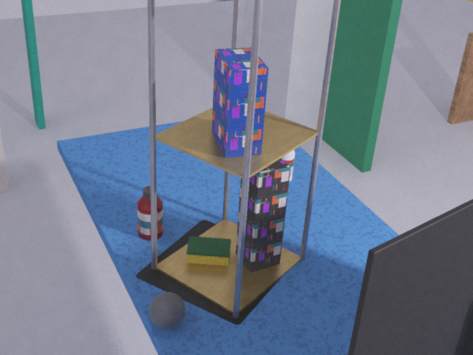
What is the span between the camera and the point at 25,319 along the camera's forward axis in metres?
2.416

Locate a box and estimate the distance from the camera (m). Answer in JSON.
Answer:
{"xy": [265, 216], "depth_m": 1.299}

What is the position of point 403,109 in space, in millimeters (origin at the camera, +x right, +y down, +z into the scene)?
(1073, -436, 4202)

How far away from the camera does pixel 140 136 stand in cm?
186.1

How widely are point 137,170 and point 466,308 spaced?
989 mm

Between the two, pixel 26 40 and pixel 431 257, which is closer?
pixel 431 257

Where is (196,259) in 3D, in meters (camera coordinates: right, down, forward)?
(-0.084, 0.173, 1.368)

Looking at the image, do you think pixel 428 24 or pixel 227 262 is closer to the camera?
pixel 227 262

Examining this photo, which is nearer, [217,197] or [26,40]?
[217,197]

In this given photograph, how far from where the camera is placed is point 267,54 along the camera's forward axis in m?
3.662

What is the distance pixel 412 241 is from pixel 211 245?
700mm

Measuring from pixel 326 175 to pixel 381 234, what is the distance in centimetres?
27.3

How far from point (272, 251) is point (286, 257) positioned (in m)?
0.067

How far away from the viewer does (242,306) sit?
127.1cm

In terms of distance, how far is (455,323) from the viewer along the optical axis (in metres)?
0.930

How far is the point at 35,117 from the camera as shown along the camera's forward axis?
3725 mm

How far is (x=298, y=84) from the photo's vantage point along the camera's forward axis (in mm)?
3544

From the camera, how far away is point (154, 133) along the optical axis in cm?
119.6
